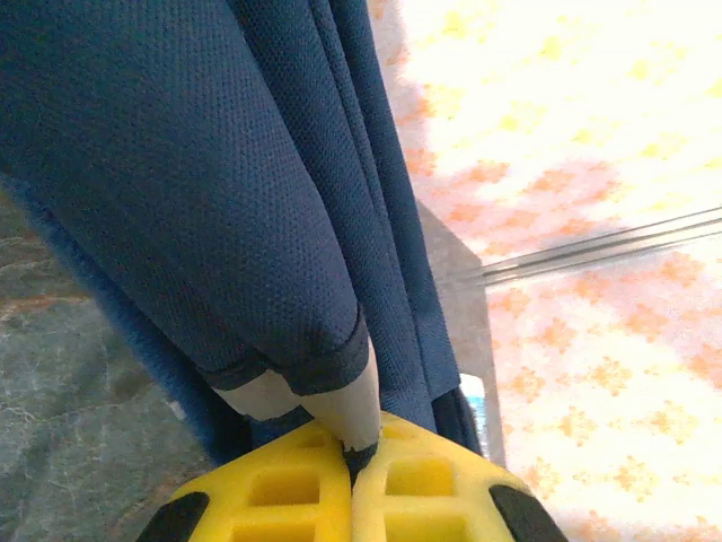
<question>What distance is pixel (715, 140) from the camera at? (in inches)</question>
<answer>Approx. 19.9 inches.</answer>
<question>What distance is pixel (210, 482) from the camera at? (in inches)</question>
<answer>Approx. 2.6 inches.</answer>
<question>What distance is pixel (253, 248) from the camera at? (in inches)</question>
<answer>Approx. 2.3 inches.</answer>
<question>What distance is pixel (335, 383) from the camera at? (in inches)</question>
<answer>Approx. 2.5 inches.</answer>
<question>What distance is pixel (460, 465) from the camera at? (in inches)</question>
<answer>Approx. 2.7 inches.</answer>
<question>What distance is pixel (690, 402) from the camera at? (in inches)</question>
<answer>Approx. 23.7 inches.</answer>
